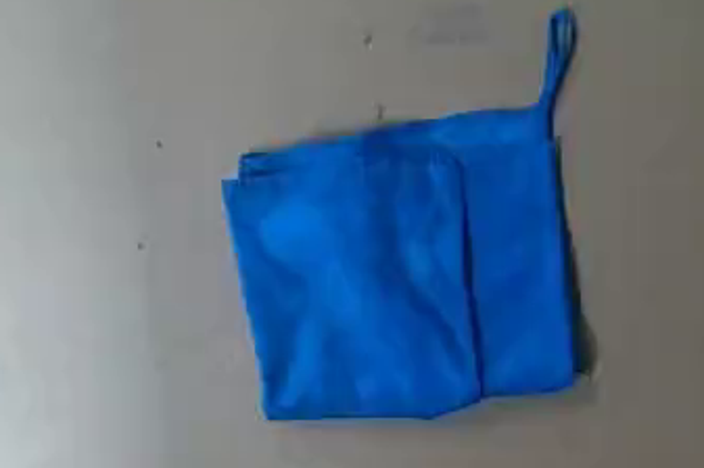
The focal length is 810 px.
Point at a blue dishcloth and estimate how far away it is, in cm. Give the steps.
Position in the image: (404, 264)
Edges: (236, 263), (562, 201)
Apparent size = √((562 − 236)² + (263 − 201)²) = 332 px
True size ≈ 17.1 cm
Depth = focal length × true size / apparent size = 810 × 17.1 / 332 = 41.7 cm
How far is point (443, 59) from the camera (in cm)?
39.9
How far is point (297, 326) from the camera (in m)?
0.436
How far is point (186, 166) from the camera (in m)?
0.431
